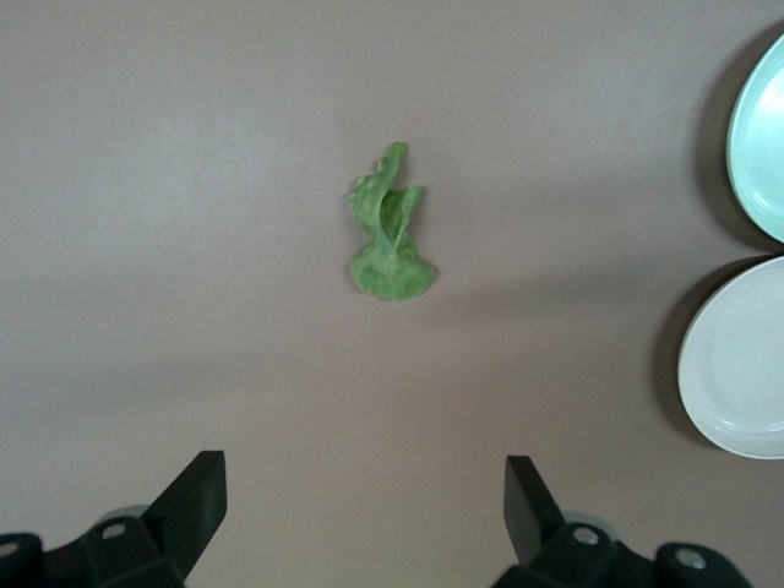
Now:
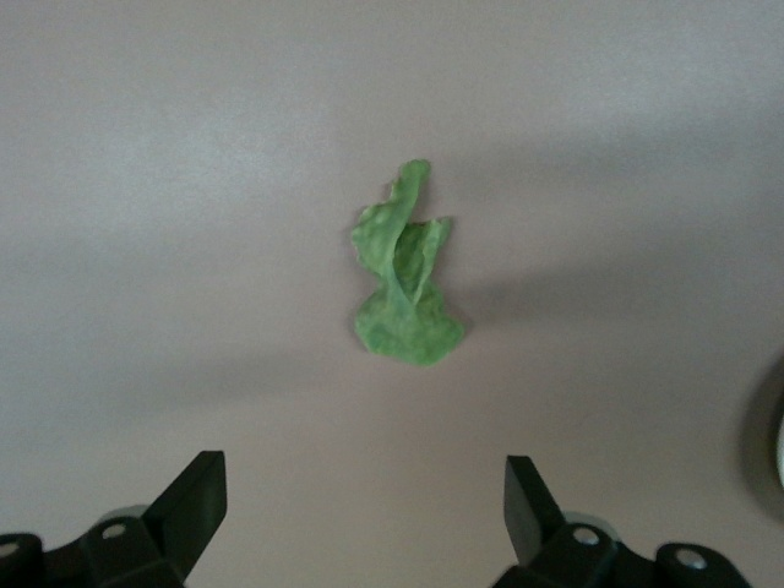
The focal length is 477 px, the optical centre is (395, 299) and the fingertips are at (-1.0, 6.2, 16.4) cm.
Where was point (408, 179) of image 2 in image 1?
[391, 157]
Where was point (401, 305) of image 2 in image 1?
[385, 248]
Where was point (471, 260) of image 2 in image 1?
[439, 221]
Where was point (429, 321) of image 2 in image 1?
[406, 262]
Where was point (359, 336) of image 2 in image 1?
[353, 278]
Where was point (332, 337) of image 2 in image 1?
[332, 281]
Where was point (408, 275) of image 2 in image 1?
[391, 226]
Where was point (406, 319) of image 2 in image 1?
[389, 258]
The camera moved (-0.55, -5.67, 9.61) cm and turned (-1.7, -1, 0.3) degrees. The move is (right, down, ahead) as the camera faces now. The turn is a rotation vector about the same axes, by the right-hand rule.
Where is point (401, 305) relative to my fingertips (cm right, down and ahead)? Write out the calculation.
In image 1: (385, 248)
Lens distortion: small
Corrected for the turn = (385, 248) rotated by (1.7, 1, -0.3) degrees = (393, 234)
Disparity in y = 234 - 305 = -71 px
Pixels from centre = 234 - 299 = -65 px
Depth = (focal length * move down - pixels from centre * move ahead) / disparity = (477 * (-5.67) - (-65) * 9.61) / (-71) = (-2704.59 - (-624.65)) / (-71) = -2079.94 / (-71) = 29.3 cm
Right of the camera = (x - centre x) * depth / focal length = (401 - 395) * 29.3 / 477 = 0.4 cm
Down from the camera = (y - centre y) * depth / focal length = (305 - 299) * 29.3 / 477 = 0.4 cm
From the fingertips = (right, down, depth) - fingertips = (0.4, 0.4, 29.3) - (-1.0, 6.2, 16.4) = (1.4, -5.8, 12.9) cm
If I closed now, would that point be between the fingertips? no
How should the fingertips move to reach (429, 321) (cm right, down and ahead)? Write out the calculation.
In image 1: (406, 262)
Lens distortion: small
Corrected for the turn = (406, 262) rotated by (1.7, 1, -0.3) degrees = (414, 248)
Disparity in y = 248 - 321 = -73 px
Pixels from centre = 248 - 299 = -51 px
Depth = (focal length * move down - pixels from centre * move ahead) / disparity = (477 * (-5.67) - (-51) * 9.61) / (-73) = (-2704.59 - (-490.11)) / (-73) = -2214.48 / (-73) = 30.3 cm
Right of the camera = (x - centre x) * depth / focal length = (429 - 395) * 30.3 / 477 = 2.2 cm
Down from the camera = (y - centre y) * depth / focal length = (321 - 299) * 30.3 / 477 = 1.4 cm
From the fingertips = (right, down, depth) - fingertips = (2.2, 1.4, 30.3) - (-1.0, 6.2, 16.4) = (3.2, -4.8, 13.9) cm
If I closed now, would that point be between the fingertips? no
